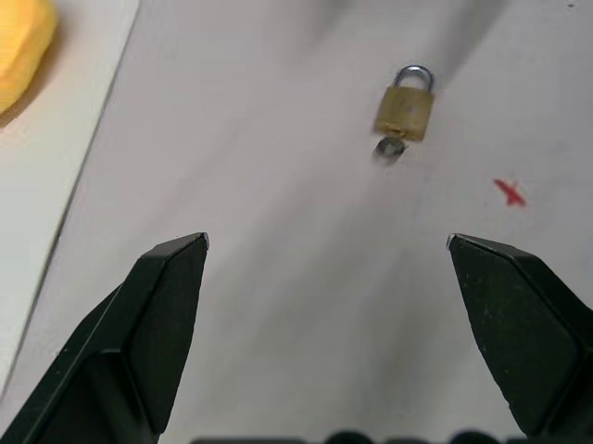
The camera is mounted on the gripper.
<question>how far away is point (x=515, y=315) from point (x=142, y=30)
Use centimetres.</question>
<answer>Measured point to point, point (x=142, y=30) and point (x=515, y=315) are 24.7 cm apart.</answer>
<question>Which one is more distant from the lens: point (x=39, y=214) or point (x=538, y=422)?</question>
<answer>For point (x=39, y=214) versus point (x=538, y=422), the deeper object is point (x=39, y=214).</answer>
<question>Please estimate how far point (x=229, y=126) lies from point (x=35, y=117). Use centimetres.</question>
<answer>Measured in 3D, the distance from point (x=229, y=126) to point (x=35, y=117) is 12.0 cm.</answer>
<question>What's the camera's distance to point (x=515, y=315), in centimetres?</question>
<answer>From the viewpoint of this photo, point (x=515, y=315) is 7.5 cm away.</answer>
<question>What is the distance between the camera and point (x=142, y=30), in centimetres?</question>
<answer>From the viewpoint of this photo, point (x=142, y=30) is 22.3 cm away.</answer>
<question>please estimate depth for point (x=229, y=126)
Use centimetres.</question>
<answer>Along the camera's viewing axis, point (x=229, y=126) is 18.7 cm out.</answer>
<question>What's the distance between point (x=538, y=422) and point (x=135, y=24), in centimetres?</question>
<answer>A straight line from point (x=538, y=422) to point (x=135, y=24) would be 27.0 cm long.</answer>
